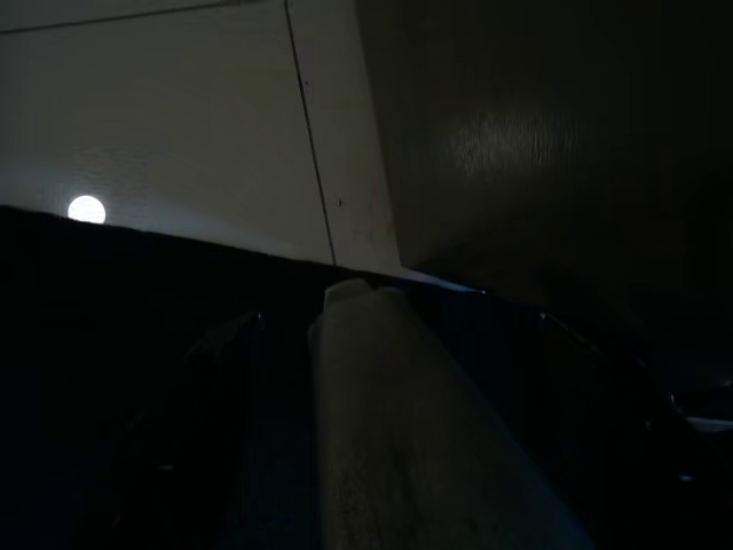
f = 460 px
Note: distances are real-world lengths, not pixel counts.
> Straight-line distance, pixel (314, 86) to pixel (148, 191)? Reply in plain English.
Approximately 25.4cm.
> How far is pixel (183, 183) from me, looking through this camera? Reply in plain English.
The camera is 57.3cm from pixel (183, 183).
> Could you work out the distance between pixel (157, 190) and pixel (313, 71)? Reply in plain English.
Looks like 25.6cm.
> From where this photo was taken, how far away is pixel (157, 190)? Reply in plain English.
Close to 56.7cm.
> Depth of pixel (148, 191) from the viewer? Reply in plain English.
About 56.5cm.
